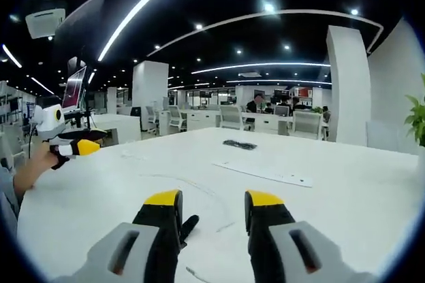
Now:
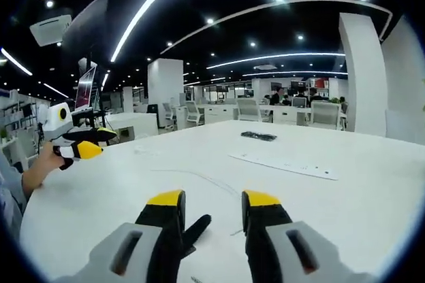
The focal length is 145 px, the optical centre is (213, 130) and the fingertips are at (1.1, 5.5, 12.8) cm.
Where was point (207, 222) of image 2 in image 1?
[195, 222]
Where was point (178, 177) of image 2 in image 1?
[165, 182]
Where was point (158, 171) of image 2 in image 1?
[146, 176]
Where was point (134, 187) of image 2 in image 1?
[122, 191]
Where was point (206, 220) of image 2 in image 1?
[195, 220]
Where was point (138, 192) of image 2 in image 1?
[127, 195]
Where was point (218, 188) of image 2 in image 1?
[203, 193]
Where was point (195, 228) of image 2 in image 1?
[185, 227]
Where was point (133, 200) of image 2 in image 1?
[122, 203]
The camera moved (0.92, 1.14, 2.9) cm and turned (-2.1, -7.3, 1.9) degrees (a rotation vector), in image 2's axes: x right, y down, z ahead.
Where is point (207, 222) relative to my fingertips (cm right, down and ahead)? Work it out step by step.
Same point in image 1: (195, 222)
Lens distortion: too large to triangulate
Depth by eye ≈ 15.5 cm
Right of the camera ≈ -0.7 cm
Down from the camera ≈ 11.6 cm
Offset = (right, down, depth) − fingertips = (-0.7, 11.6, 15.5) − (1.1, 5.5, 12.8) = (-1.8, 6.1, 2.7) cm
Is that point where the fingertips would close? no
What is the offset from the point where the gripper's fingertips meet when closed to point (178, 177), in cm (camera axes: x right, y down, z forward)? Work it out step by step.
Same point in image 1: (165, 182)
Lens distortion: too large to triangulate
Depth by eye ≈ 28.9 cm
Right of the camera ≈ -7.3 cm
Down from the camera ≈ 10.0 cm
Offset = (right, down, depth) − fingertips = (-7.3, 10.0, 28.9) − (1.1, 5.5, 12.8) = (-8.4, 4.5, 16.1) cm
Is that point where the fingertips would close? no
